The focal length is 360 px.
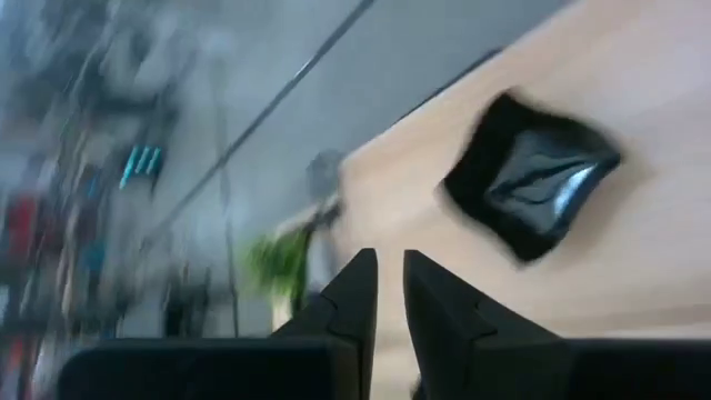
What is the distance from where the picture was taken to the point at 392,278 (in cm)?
35.4

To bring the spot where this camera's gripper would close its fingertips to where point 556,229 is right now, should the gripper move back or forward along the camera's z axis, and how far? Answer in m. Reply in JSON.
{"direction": "forward", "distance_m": 0.106}

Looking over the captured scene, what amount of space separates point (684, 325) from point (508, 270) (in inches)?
3.87

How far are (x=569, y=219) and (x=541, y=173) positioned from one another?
3.2 cm

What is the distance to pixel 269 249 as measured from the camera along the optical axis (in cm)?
57.6

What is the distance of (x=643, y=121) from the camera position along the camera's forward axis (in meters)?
0.209

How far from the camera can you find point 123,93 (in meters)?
3.294

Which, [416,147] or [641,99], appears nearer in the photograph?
[641,99]

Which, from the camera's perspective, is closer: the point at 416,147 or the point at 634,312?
the point at 634,312

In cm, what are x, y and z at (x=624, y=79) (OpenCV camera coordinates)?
(16.3, -7.4, 21.8)

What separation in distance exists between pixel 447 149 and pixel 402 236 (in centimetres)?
9.2

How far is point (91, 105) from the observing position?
3146mm

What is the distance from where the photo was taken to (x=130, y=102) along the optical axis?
131.00 inches

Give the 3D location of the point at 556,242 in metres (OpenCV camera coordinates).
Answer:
(0.119, 0.025, 0.216)

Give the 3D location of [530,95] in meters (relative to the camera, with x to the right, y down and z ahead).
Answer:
(0.126, -0.077, 0.262)

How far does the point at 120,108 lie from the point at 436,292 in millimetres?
3960

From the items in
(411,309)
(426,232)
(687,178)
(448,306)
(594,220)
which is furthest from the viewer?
(426,232)

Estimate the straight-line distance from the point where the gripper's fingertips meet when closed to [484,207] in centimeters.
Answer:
16.4

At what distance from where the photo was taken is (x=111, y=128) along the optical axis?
3.225 m

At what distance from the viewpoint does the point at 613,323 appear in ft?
0.700

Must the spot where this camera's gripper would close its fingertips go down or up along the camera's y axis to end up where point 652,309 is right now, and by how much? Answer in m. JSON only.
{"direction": "down", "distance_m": 0.042}

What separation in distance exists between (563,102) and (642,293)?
128mm

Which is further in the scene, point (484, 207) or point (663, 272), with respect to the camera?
point (484, 207)

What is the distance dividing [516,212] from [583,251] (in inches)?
1.84

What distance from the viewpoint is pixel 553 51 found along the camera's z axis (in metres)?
0.251

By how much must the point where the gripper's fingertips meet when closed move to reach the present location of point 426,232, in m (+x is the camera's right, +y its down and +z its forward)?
(0.052, 0.010, 0.217)

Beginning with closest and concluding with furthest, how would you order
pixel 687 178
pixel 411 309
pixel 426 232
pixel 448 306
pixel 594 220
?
pixel 448 306 < pixel 411 309 < pixel 687 178 < pixel 594 220 < pixel 426 232
